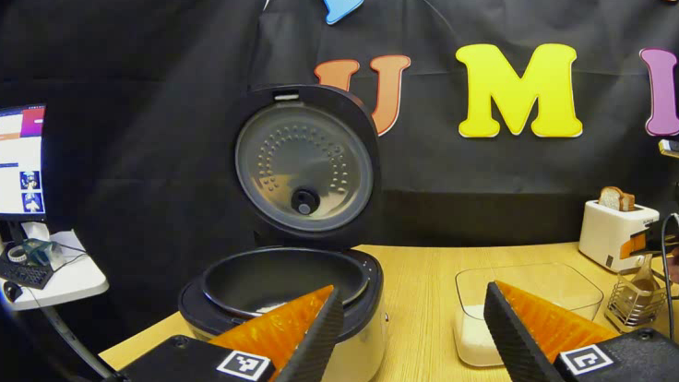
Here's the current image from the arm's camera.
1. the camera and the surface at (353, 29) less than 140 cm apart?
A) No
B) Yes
B
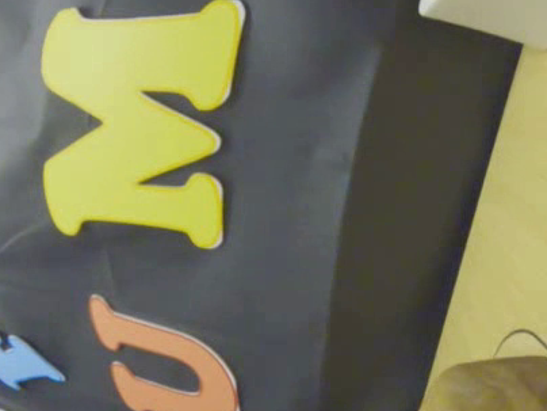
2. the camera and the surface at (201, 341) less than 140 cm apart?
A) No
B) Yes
B
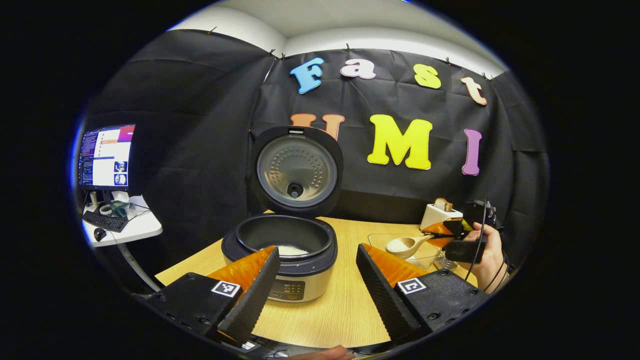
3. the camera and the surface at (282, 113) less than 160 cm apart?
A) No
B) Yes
B
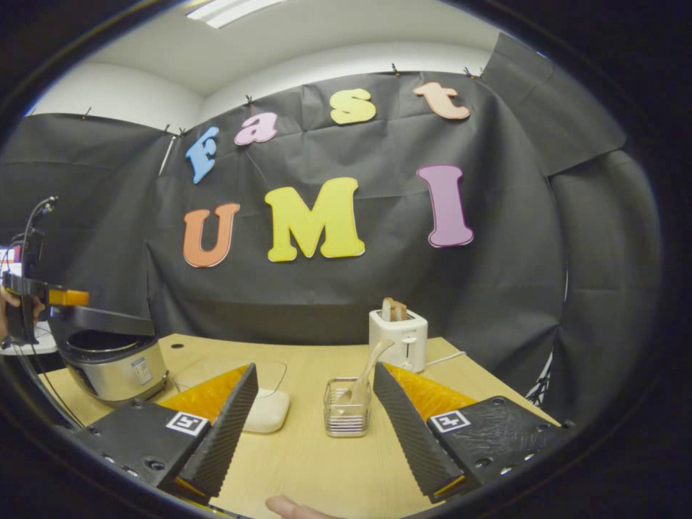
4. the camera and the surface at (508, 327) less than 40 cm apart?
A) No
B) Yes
A
